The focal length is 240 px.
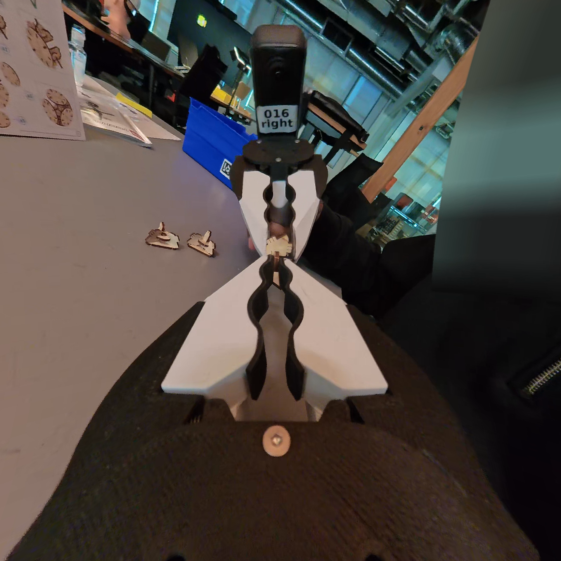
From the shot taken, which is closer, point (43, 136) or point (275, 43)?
point (275, 43)

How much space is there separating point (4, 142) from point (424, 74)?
5.06 metres

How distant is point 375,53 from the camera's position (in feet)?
15.62

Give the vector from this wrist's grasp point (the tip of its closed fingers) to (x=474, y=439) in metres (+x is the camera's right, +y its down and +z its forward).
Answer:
(0.155, 0.142, 0.036)

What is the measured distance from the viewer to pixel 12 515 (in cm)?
8.7

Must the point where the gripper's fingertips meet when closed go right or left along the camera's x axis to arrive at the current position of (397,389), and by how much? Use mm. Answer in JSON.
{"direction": "right", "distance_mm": 32}

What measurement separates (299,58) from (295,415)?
0.918 ft

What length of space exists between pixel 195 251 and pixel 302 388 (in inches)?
9.28

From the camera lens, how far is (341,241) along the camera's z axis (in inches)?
14.03

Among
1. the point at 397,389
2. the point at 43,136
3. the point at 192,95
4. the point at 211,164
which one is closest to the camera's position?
the point at 397,389

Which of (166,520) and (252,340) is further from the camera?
(252,340)

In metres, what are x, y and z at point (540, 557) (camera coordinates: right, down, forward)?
(0.149, 0.159, 0.135)

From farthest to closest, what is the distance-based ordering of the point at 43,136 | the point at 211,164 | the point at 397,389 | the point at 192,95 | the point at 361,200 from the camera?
the point at 361,200 → the point at 192,95 → the point at 211,164 → the point at 43,136 → the point at 397,389

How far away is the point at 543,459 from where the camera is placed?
0.504 ft

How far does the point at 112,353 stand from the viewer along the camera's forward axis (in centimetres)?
14.7

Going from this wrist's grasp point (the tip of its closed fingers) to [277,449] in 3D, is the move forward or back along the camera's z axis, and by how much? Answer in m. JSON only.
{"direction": "back", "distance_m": 0.100}

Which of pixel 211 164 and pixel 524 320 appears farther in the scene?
pixel 211 164

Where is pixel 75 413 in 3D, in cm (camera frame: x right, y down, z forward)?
(-10.2, 6.6, 11.7)

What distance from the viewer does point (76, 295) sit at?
16.1 cm

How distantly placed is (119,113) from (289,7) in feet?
21.76

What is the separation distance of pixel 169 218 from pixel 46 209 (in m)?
0.11

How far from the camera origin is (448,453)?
0.05m

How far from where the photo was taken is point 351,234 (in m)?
0.36

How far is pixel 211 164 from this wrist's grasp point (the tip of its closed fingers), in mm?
460

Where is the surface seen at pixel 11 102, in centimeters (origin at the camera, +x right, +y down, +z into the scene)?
(-27.7, -18.4, 24.2)

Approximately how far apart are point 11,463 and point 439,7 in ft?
16.82

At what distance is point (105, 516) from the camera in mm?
40
